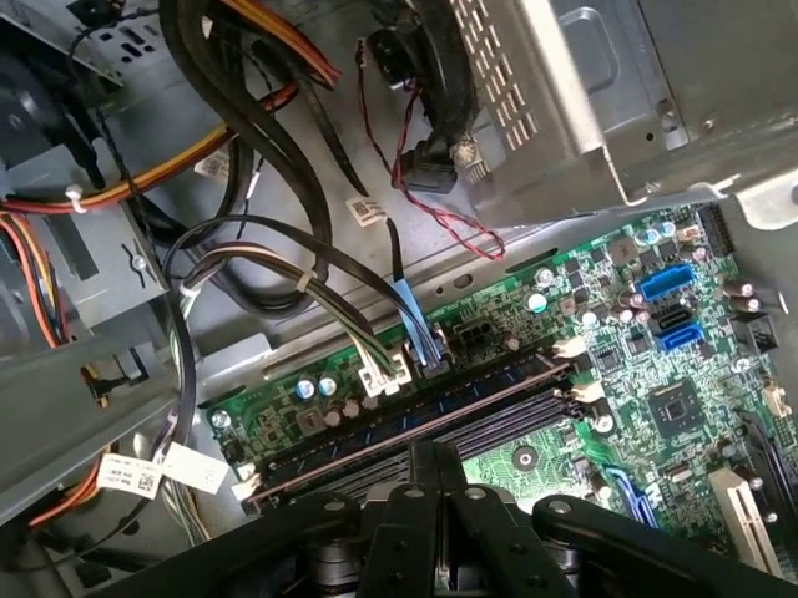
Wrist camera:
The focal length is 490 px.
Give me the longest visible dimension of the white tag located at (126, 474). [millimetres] 24 mm.
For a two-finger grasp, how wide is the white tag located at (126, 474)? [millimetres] 13 mm.
